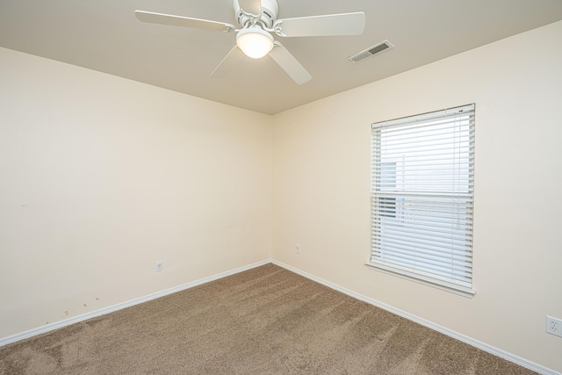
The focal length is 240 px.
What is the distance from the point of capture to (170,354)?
1.86m

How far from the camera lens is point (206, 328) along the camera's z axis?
2.18m

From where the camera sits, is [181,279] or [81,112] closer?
[81,112]

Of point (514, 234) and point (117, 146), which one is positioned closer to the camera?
point (514, 234)

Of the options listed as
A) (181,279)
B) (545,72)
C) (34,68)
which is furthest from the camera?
(181,279)

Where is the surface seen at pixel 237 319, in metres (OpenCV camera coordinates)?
(-0.43, 1.30, 2.33)

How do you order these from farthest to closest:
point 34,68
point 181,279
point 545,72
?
point 181,279 > point 34,68 > point 545,72

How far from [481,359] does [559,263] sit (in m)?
0.89

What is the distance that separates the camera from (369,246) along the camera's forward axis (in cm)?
264

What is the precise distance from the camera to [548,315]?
164cm

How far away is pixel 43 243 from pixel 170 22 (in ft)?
7.41

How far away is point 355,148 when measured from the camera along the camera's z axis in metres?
2.76

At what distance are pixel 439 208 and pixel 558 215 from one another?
715mm

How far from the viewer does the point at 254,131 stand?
12.0ft

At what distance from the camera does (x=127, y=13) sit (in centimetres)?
155

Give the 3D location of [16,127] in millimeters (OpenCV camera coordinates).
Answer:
(-2260, -510, 2010)

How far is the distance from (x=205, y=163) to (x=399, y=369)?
287 centimetres

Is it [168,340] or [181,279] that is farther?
[181,279]

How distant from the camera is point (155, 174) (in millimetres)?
2744

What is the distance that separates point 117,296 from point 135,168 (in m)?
1.38

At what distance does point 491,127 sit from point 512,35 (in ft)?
2.21

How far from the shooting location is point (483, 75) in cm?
190

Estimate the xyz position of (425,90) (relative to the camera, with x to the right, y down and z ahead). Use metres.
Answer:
(1.36, -0.91, 2.21)
